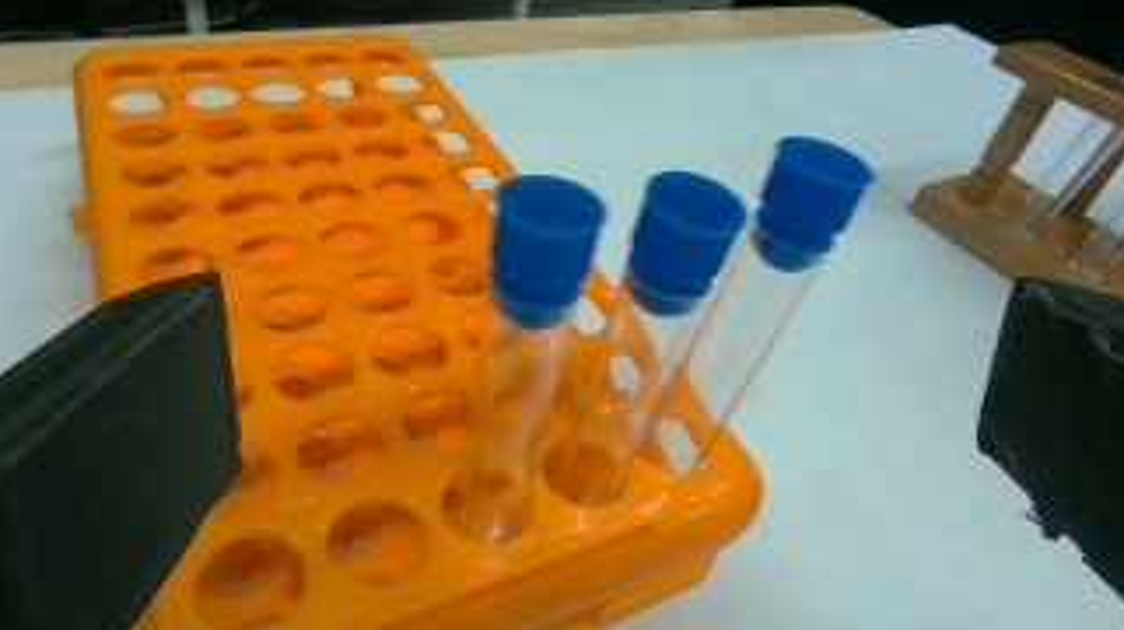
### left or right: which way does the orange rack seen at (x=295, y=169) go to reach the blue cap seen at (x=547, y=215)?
right

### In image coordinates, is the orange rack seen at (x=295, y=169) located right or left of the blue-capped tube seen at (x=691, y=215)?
left

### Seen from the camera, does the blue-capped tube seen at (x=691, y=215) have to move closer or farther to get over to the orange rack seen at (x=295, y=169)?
farther

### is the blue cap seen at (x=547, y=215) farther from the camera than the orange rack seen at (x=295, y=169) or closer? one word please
closer

